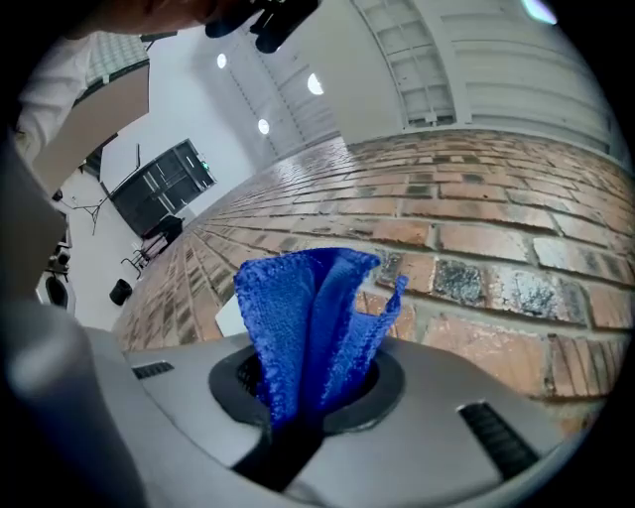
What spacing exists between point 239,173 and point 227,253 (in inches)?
180.10

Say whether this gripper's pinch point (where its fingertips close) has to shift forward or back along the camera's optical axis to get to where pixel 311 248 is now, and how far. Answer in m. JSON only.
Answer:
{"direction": "forward", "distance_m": 0.126}

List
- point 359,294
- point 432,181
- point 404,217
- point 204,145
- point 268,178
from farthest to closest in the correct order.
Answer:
point 204,145, point 268,178, point 432,181, point 404,217, point 359,294

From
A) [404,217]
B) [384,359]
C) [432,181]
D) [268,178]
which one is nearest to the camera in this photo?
[384,359]

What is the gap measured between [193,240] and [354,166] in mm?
1039

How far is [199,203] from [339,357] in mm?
4565

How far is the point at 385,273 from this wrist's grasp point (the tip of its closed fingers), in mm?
92

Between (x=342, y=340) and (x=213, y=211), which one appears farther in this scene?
(x=213, y=211)

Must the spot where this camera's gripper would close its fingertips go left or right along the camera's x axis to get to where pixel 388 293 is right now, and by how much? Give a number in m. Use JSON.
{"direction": "right", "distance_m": 0.073}

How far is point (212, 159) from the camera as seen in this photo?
3201mm

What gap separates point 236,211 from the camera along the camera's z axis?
76.1 centimetres

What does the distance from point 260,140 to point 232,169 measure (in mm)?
1325

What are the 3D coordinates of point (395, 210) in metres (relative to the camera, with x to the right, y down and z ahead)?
(0.119, -0.063, 0.214)

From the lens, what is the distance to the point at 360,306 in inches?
5.28

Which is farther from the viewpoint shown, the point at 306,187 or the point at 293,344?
the point at 306,187

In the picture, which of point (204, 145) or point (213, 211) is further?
point (204, 145)

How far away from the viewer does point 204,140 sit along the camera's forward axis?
2.923 meters

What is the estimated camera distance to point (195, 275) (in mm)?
372

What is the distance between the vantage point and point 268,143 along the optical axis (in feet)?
13.286

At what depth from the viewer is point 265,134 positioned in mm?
3914

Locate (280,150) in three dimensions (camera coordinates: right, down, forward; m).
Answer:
(-1.179, -3.102, 4.023)

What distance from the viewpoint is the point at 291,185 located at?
2.054ft

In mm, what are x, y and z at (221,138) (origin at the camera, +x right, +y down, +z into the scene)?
(-2738, -3192, 3199)

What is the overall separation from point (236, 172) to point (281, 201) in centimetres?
444.8

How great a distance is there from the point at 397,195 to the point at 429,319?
8.48 inches

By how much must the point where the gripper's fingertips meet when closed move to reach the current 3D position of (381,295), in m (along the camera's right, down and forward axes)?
(0.066, -0.012, 0.026)

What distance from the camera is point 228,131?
10.702 ft
